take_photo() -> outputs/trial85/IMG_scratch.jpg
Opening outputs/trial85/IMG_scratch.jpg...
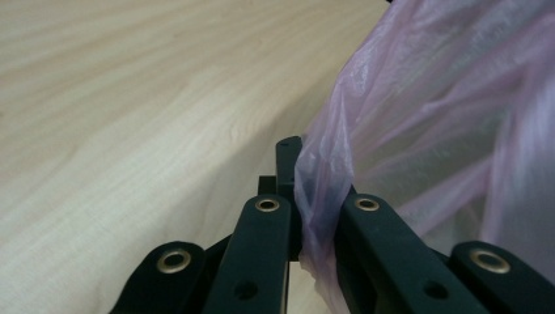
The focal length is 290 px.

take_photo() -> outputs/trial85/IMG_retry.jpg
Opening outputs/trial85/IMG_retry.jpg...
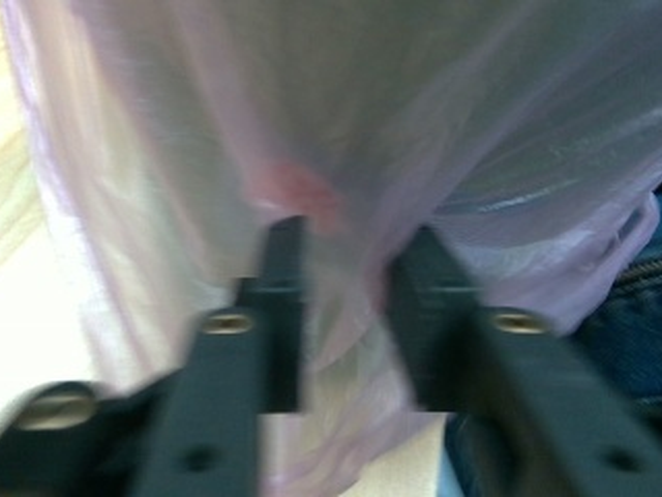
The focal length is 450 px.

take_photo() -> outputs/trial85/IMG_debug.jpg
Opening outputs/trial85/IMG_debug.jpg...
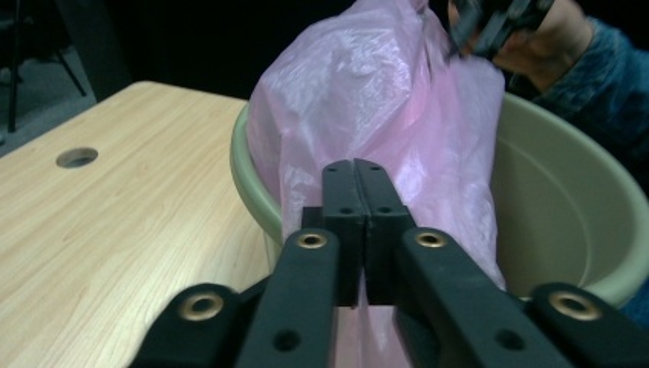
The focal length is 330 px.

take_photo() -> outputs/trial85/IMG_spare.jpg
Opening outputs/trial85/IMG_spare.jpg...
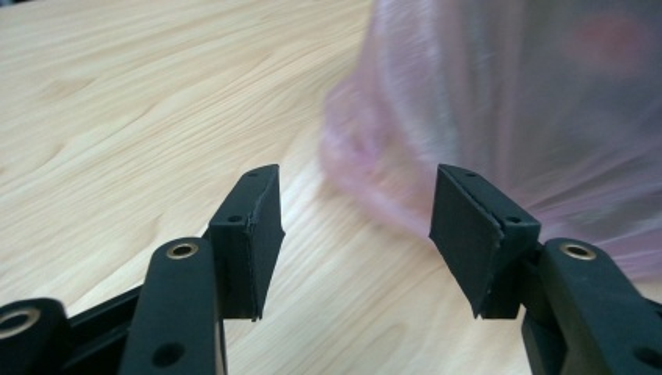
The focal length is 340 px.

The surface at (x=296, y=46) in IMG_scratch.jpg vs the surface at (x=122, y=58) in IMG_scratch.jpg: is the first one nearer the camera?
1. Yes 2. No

2. No

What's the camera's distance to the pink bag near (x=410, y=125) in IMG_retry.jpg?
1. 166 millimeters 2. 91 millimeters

2. 91 millimeters

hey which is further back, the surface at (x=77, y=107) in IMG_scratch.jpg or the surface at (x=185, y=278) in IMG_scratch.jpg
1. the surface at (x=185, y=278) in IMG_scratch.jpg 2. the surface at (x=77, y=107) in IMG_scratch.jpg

2. the surface at (x=77, y=107) in IMG_scratch.jpg

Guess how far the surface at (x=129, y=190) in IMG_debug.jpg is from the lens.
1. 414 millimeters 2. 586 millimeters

1. 414 millimeters

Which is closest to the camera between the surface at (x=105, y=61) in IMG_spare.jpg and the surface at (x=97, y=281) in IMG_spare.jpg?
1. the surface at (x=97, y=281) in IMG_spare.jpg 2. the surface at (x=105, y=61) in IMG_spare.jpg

1. the surface at (x=97, y=281) in IMG_spare.jpg

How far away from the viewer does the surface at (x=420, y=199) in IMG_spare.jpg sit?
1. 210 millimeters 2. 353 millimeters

1. 210 millimeters

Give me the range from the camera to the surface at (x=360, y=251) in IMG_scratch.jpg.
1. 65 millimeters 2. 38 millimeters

1. 65 millimeters

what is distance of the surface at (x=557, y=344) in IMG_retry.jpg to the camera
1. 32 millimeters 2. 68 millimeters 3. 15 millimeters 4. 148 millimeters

2. 68 millimeters

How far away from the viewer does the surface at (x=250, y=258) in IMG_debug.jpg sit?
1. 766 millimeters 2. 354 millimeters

2. 354 millimeters

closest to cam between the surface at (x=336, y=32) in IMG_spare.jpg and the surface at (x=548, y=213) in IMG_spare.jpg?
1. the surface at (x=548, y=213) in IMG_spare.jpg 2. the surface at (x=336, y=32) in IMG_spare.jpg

1. the surface at (x=548, y=213) in IMG_spare.jpg

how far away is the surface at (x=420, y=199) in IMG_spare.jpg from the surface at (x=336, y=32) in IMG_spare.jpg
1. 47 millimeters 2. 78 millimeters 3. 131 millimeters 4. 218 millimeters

4. 218 millimeters

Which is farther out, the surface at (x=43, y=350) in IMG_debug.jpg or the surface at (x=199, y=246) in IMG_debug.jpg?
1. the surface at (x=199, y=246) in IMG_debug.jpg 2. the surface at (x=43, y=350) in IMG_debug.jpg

1. the surface at (x=199, y=246) in IMG_debug.jpg

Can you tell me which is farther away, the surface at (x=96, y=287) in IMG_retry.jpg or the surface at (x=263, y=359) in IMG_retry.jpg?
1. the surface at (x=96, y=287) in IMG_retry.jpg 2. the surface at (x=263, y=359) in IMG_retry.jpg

1. the surface at (x=96, y=287) in IMG_retry.jpg

